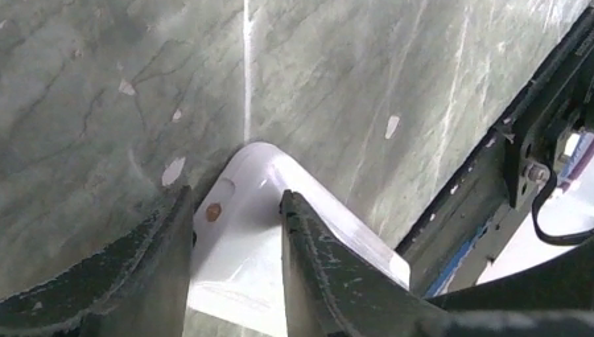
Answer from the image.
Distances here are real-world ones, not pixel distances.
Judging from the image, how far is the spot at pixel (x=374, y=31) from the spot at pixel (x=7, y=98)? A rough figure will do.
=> 12 centimetres
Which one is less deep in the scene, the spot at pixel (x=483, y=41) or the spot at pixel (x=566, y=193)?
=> The spot at pixel (x=483, y=41)
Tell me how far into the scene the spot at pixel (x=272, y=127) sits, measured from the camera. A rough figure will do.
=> 17 centimetres
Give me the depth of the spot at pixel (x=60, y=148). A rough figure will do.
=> 12 centimetres
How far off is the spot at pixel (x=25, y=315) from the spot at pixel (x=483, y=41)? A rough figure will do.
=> 24 centimetres
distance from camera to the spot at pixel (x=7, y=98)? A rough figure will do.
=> 10 centimetres
